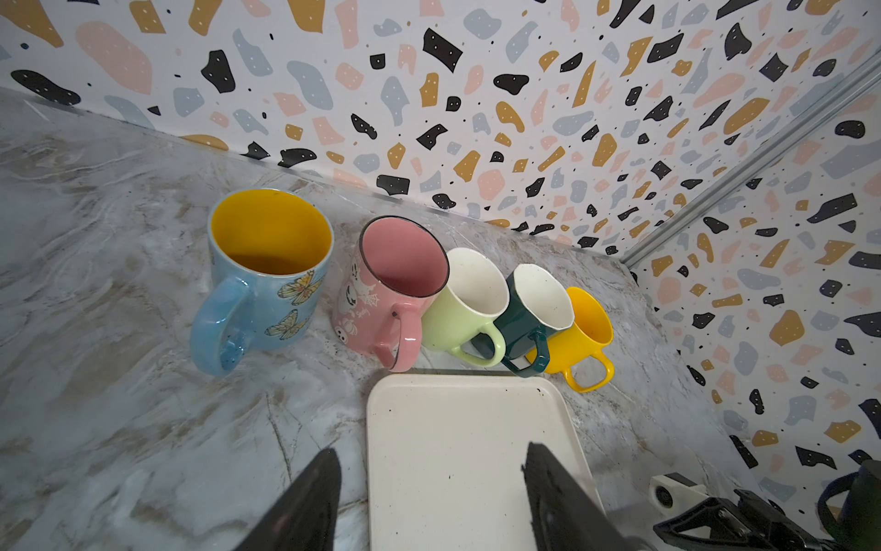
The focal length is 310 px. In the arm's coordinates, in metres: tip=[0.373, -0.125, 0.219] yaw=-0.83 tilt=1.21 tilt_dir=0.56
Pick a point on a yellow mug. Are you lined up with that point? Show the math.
Yellow mug: pixel (579, 343)
Spot straight below the gripper: (313, 531)
Error right in the picture: about 0.261 m
Error up in the picture: about 0.174 m
Picture right, in the arm's axes = (cos(yaw), sin(yaw)) = (cos(-0.83), sin(-0.83)) = (0.675, -0.738)
Picture up, in the arm's axes = (-sin(yaw), cos(yaw)) = (0.738, 0.675)
Move = error right * picture right + error up * picture up = 0.261 * (0.675, -0.738) + 0.174 * (0.738, 0.675) = (0.305, -0.075) m
Target = tip + move = (0.373, -0.125) + (0.305, -0.075) = (0.678, -0.200) m
Distance to move = sqrt(0.305^2 + (-0.075)^2) = 0.314 m
Lined up (within 0.02 m)? 0.314 >= 0.02, so no
